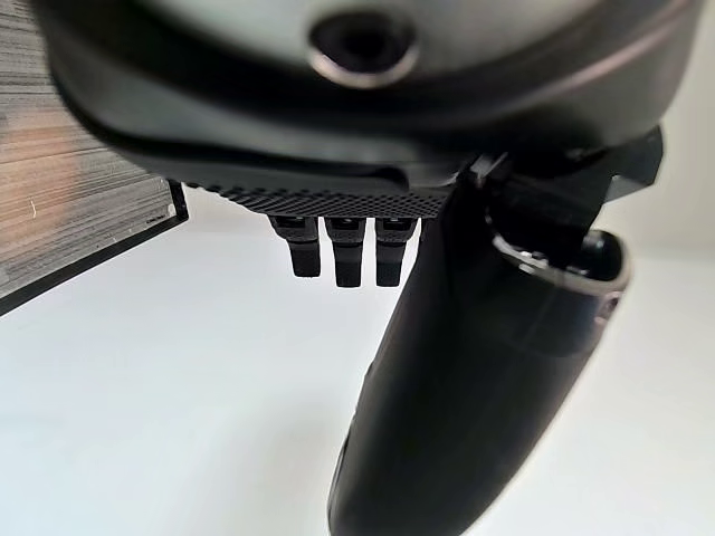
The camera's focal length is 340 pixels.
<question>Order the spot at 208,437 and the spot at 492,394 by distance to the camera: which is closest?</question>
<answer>spot at 492,394</answer>
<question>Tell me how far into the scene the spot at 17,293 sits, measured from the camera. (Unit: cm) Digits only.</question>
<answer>70.0</answer>
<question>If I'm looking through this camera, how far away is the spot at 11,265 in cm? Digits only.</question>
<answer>70.3</answer>
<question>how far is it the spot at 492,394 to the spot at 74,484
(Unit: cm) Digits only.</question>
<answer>53.3</answer>
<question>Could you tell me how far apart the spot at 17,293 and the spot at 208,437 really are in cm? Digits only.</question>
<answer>61.9</answer>
